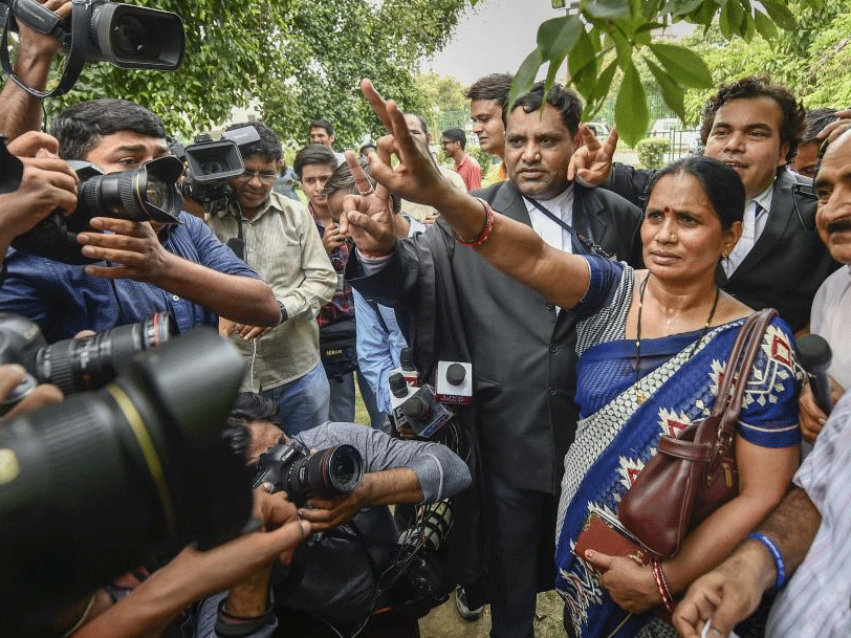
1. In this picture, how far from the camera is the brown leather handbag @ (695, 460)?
38.1 in
